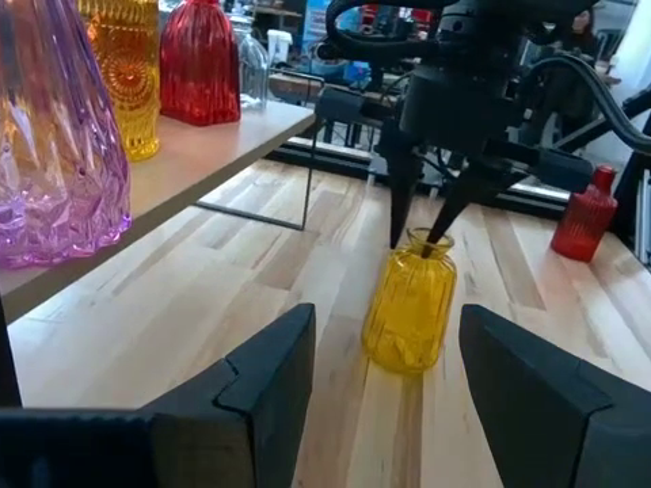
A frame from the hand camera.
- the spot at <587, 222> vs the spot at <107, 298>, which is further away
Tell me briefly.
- The spot at <587, 222>, I'd say.
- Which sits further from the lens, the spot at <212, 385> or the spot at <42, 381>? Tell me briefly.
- Farther: the spot at <42, 381>
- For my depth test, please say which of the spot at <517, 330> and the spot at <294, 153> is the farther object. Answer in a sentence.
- I think the spot at <294, 153>.
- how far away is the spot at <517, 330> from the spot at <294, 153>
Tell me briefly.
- ~72.2 cm
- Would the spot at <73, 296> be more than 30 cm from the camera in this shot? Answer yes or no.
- Yes
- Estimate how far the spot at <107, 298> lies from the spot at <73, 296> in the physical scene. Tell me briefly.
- Estimated: 2.6 cm.
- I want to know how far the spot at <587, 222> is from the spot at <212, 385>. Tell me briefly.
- 62.2 cm
